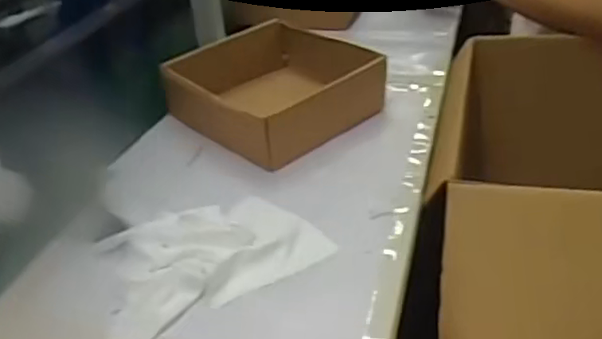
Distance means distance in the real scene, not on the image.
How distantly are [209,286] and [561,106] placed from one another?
0.61 m

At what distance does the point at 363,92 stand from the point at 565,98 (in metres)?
0.34

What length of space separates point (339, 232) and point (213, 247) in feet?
0.41

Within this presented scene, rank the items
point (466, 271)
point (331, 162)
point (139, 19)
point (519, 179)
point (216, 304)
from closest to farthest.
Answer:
point (216, 304) < point (466, 271) < point (331, 162) < point (519, 179) < point (139, 19)

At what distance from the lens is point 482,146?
925mm

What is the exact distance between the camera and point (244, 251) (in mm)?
550

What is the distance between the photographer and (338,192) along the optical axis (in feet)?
2.12

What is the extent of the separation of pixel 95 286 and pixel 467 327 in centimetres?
33.9

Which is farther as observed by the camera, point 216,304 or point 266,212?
point 266,212

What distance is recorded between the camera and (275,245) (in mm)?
566

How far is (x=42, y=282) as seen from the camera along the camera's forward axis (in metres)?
0.52

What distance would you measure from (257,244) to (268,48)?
13.88 inches

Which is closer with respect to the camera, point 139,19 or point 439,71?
point 439,71

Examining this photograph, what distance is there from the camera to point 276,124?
2.124 ft

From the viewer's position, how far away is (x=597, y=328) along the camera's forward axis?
615 mm

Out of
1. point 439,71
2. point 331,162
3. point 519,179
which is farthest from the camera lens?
point 519,179

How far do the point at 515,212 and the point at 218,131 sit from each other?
0.33 meters

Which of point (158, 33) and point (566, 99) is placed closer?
point (566, 99)

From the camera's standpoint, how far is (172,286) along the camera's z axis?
0.53 meters

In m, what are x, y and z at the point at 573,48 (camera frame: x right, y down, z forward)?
(0.381, -0.168, 0.869)

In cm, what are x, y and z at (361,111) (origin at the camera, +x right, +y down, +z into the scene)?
(7.1, -6.9, 73.8)

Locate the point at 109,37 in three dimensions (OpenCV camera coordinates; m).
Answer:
(-0.405, -0.279, 1.317)

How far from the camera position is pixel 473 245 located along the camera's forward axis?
60.5 centimetres
